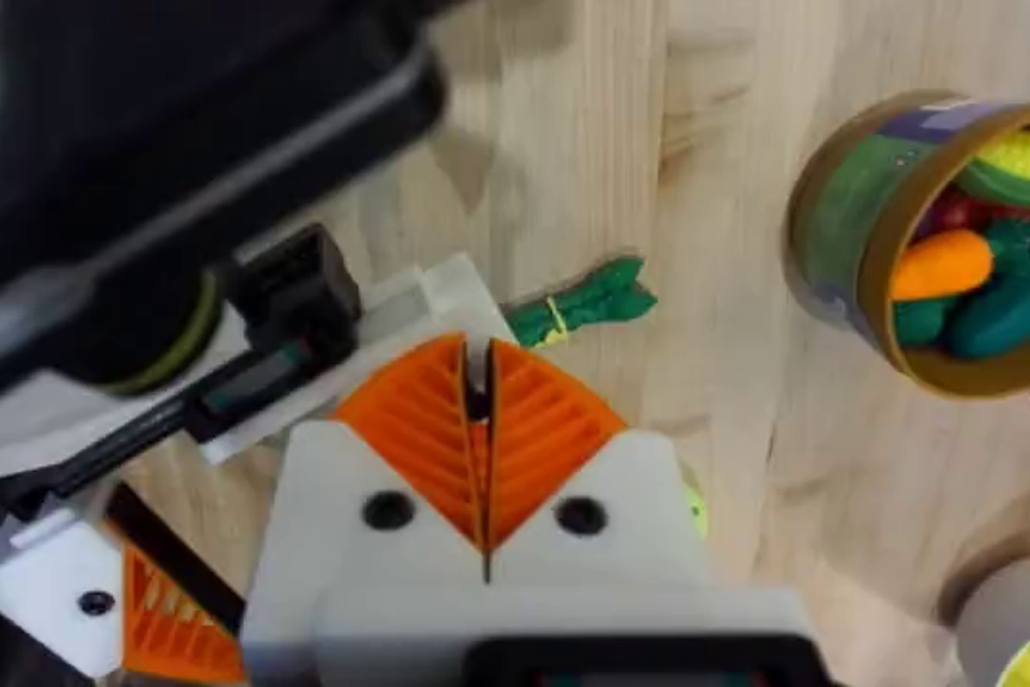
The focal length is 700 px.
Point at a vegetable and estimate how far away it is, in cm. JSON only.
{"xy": [946, 265], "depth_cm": 31.8}
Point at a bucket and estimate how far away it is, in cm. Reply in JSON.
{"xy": [883, 167], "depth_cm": 32.7}
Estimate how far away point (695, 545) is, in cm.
13.4
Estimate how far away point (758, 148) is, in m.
0.38
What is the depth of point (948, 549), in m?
0.52
